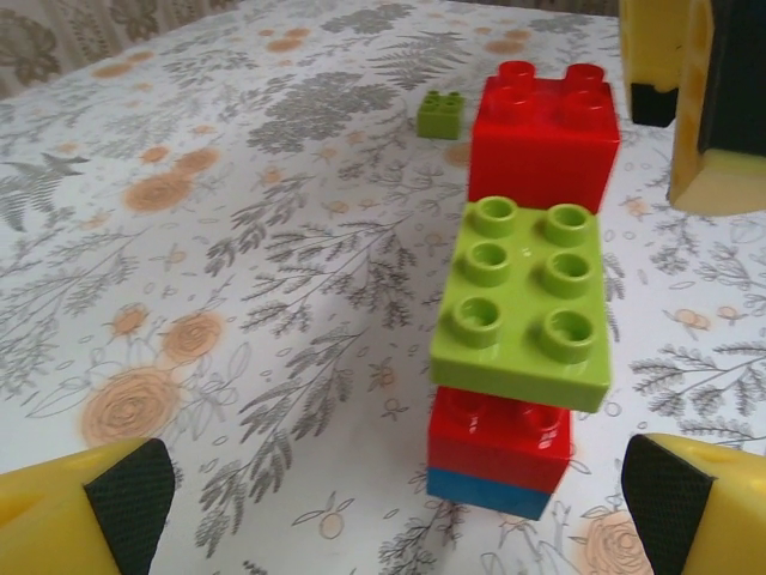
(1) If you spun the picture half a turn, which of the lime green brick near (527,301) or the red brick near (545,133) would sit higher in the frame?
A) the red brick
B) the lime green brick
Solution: B
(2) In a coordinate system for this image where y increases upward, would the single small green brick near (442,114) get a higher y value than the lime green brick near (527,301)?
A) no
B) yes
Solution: B
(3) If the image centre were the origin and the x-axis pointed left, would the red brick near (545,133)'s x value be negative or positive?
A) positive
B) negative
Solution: B
